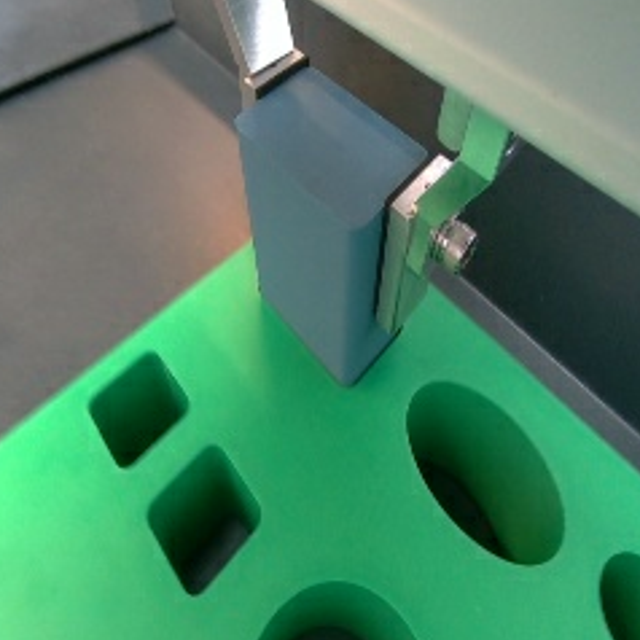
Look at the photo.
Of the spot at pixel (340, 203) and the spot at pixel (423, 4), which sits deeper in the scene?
The spot at pixel (340, 203).
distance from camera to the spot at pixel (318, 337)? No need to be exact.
148 millimetres.
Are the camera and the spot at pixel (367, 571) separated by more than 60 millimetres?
Yes.
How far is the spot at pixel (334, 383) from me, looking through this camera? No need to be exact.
155 millimetres.
